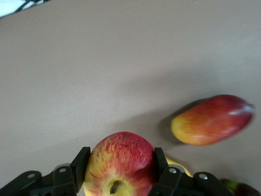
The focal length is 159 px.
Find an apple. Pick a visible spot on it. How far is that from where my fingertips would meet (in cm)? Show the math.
Where the fingertips would meet: pixel (122, 159), depth ≈ 16.4 cm
Apple: pixel (119, 163), depth ≈ 12.5 cm
Forward = object depth − fingertip depth = 12.5 − 16.4 = -3.9 cm
Right of the fingertips ≈ 0.1 cm
Down from the fingertips ≈ -1.2 cm
Straight-line distance = √(forward² + right² + down²) = √((-3.9)² + 0.1² + (-1.2)²) = 4.1 cm
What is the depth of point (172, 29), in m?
0.276
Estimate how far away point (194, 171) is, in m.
0.281
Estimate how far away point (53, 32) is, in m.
0.282
